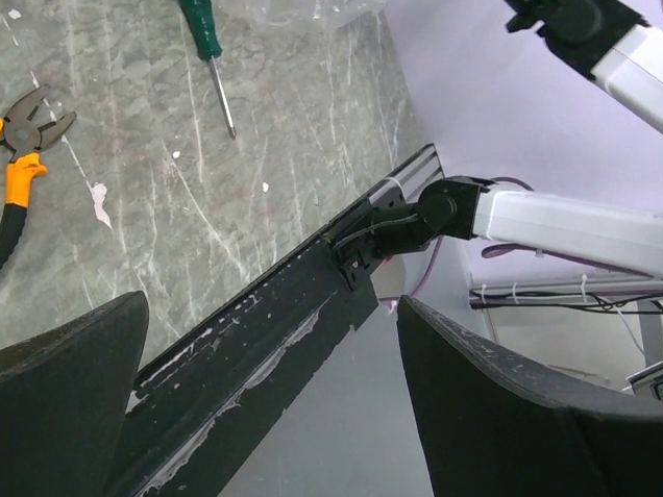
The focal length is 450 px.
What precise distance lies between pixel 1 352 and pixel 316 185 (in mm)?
451

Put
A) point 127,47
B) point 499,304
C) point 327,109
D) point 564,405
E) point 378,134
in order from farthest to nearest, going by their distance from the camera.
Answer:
point 499,304, point 378,134, point 327,109, point 127,47, point 564,405

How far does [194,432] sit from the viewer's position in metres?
0.345

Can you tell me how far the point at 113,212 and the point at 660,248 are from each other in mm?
459

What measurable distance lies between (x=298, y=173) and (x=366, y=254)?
0.137m

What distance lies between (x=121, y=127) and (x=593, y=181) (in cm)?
68.5

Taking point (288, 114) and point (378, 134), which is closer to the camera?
point (288, 114)

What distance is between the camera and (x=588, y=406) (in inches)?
2.51

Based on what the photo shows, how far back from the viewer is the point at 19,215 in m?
0.252

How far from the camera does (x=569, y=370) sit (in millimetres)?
877

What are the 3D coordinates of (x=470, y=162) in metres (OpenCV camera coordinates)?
(0.238, -0.150, 0.803)

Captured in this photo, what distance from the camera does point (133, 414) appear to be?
31.0 cm

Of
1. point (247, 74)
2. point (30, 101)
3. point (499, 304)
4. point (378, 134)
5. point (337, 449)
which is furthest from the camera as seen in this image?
point (499, 304)

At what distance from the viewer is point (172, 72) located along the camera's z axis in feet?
1.231

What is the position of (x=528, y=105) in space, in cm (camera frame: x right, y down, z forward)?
(29.9, -21.9, 71.8)

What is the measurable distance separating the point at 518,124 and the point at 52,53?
2.169ft

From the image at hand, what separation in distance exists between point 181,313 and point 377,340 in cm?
29.9

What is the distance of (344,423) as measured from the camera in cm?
50.4

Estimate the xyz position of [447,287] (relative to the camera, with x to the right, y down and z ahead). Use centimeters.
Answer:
(19.6, 6.6, 78.8)

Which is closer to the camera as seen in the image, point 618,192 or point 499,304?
point 618,192

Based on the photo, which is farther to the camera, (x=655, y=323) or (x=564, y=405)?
(x=655, y=323)

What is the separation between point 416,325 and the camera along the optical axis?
0.128 metres

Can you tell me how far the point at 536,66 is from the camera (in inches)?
27.15
